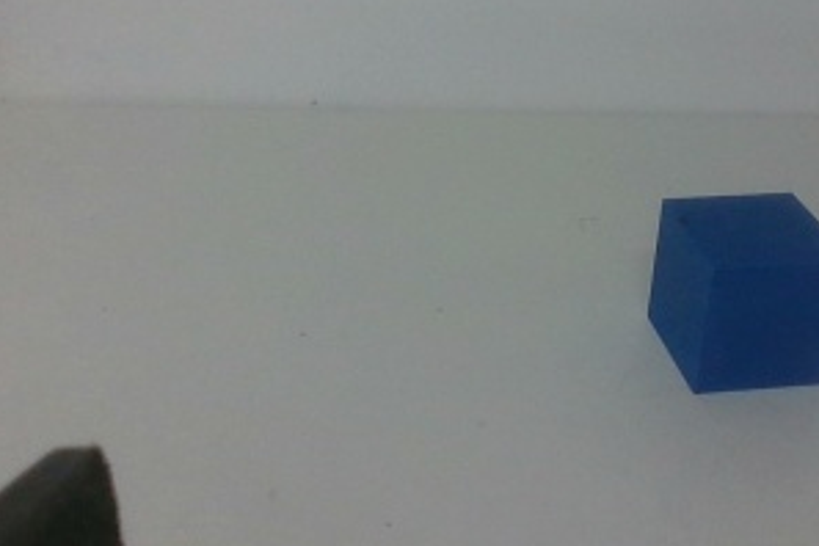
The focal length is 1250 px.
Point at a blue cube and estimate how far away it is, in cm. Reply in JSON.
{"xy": [751, 290], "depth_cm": 42.2}
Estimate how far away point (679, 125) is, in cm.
66.8
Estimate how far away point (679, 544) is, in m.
0.377
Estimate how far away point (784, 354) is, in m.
0.440
